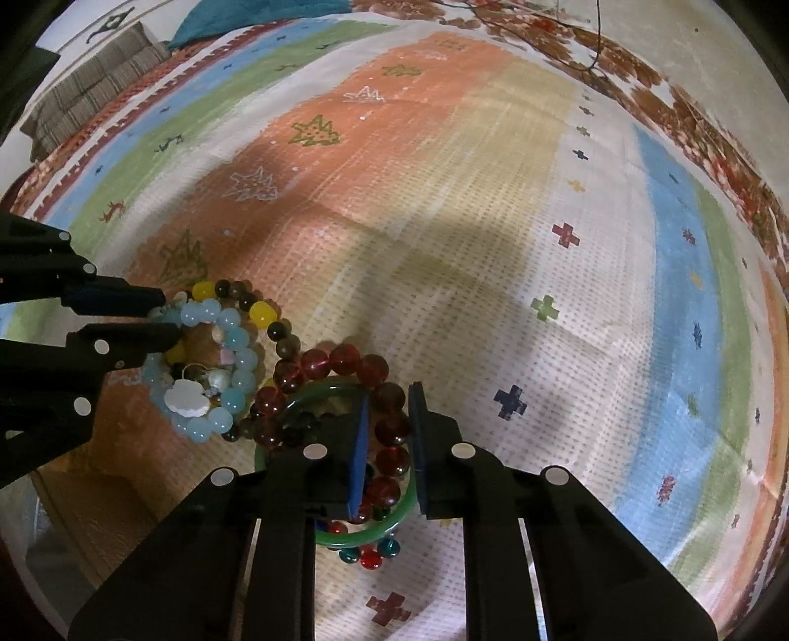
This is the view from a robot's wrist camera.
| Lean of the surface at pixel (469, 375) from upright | 90° |
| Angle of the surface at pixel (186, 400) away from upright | 73° |
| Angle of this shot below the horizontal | 70° |
